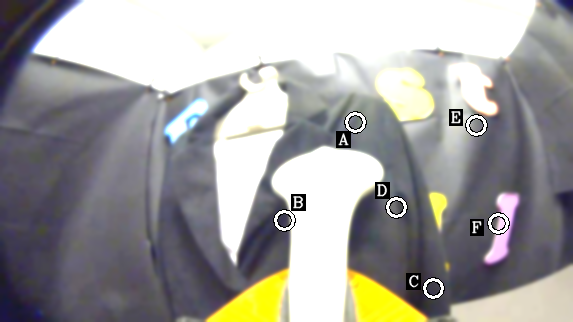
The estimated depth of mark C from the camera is 17.1 centimetres.
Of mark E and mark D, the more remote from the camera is mark E.
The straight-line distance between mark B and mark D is 12.1 centimetres.
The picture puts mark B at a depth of 22.2 centimetres.
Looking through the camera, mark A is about 25.7 centimetres away.
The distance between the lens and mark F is 46.1 centimetres.
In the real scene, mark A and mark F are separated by 73.9 centimetres, point to point.
